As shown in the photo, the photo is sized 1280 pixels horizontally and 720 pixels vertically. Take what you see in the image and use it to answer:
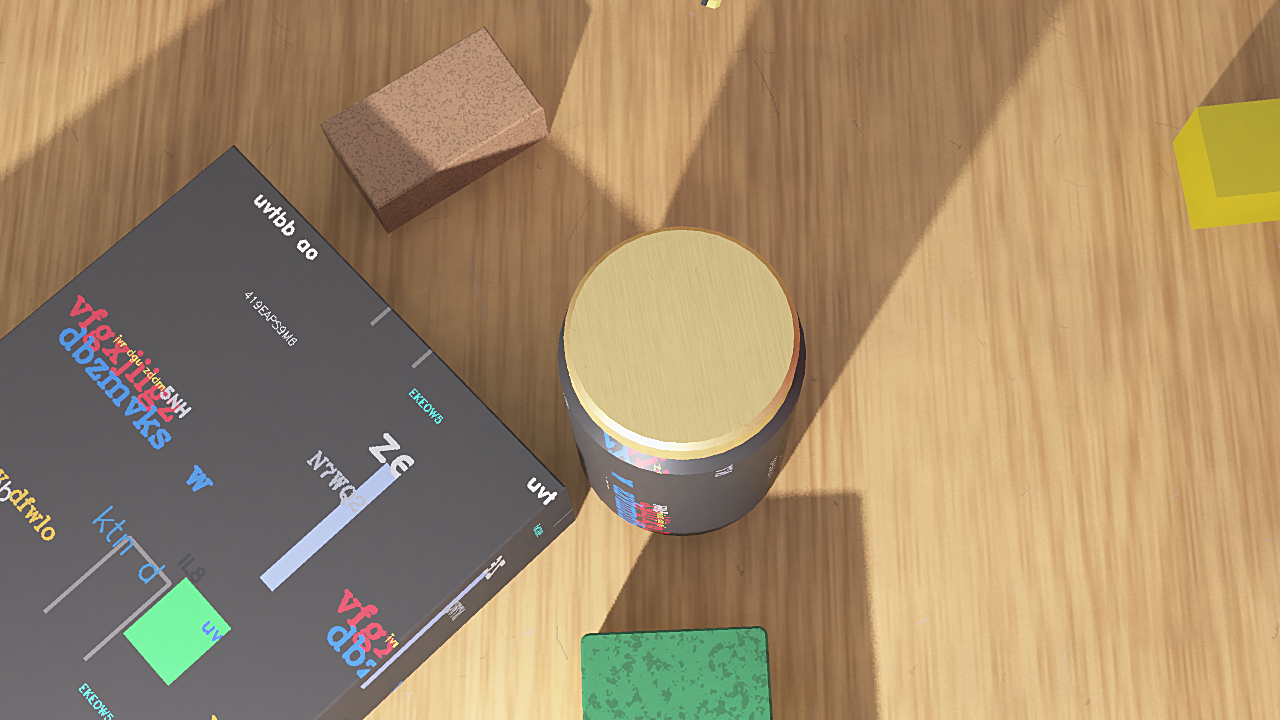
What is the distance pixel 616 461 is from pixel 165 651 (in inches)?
6.63

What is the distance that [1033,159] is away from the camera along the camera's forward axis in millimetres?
665

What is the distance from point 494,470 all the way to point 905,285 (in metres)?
0.186

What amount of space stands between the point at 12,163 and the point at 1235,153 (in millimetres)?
485

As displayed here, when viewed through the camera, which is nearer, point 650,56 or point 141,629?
point 141,629

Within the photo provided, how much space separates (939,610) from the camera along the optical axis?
2.009 feet

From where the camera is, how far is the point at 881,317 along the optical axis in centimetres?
64.7

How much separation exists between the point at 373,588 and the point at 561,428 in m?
0.109

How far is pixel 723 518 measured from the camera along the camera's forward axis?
0.600 metres

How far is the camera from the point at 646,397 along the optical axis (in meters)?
0.508

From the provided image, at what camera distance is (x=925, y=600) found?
2.013ft

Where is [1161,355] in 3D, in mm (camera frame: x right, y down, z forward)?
(202, -2, 640)

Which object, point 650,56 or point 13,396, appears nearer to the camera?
point 13,396

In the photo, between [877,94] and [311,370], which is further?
[877,94]

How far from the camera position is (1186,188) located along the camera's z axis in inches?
25.81

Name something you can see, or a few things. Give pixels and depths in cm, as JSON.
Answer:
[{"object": "box", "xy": [436, 129], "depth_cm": 64.5}]

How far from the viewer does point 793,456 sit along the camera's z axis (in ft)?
2.070

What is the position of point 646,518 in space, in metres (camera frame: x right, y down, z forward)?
(0.002, 0.057, 0.596)
